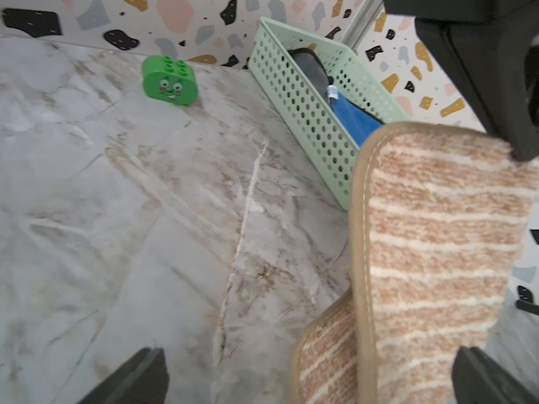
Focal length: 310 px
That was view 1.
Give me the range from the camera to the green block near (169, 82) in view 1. roughly 38.7 centimetres
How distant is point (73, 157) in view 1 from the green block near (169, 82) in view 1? roughly 13.7 centimetres
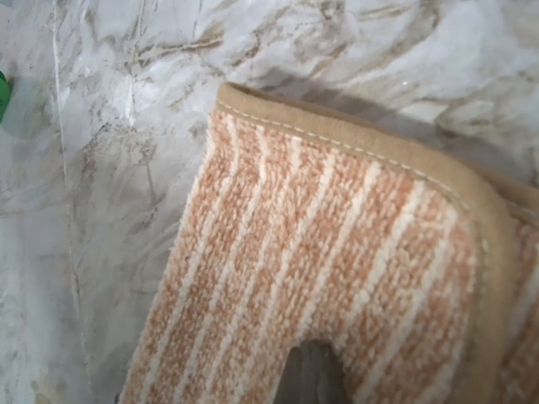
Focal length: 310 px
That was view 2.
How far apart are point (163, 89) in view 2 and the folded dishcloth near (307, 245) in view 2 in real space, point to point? roughly 12.4 centimetres
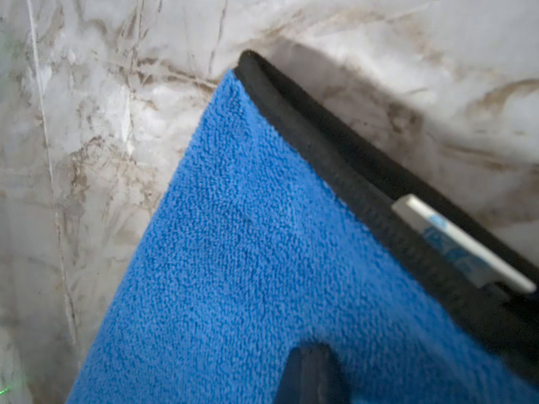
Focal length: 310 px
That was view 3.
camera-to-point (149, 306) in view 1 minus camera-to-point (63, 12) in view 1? roughly -16.8 centimetres
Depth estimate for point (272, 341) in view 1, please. roughly 28.4 centimetres
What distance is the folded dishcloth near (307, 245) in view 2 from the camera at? roughly 10.0 centimetres
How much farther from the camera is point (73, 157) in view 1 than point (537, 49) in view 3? 24.4 centimetres
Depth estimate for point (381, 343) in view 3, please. roughly 8.2 centimetres
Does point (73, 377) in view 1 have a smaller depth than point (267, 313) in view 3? nope
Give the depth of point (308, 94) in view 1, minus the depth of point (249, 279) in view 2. 34.1 centimetres
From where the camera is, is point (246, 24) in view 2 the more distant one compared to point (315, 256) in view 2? yep
